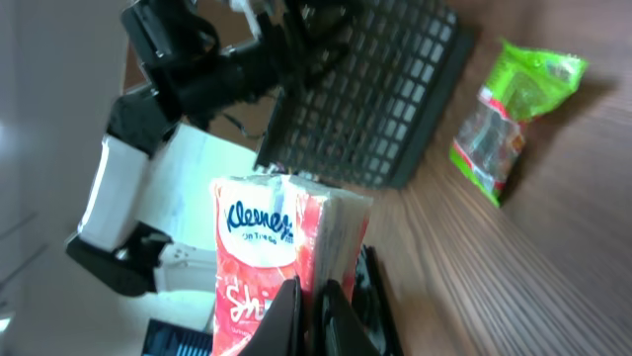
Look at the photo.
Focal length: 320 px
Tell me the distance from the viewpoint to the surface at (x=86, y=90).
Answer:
Roughly 99.4 in from the viewpoint.
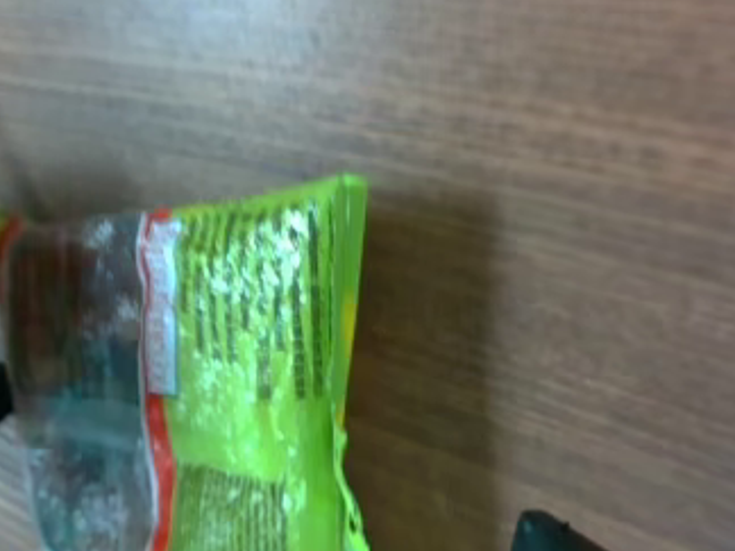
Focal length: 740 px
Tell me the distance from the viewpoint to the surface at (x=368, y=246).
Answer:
Roughly 8.2 in from the viewpoint.
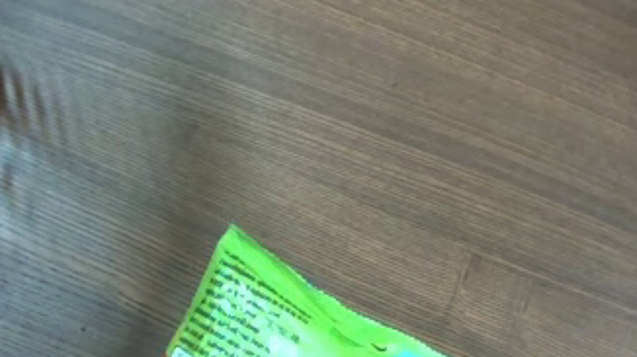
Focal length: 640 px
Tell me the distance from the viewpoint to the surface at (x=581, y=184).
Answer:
Roughly 14.5 in from the viewpoint.
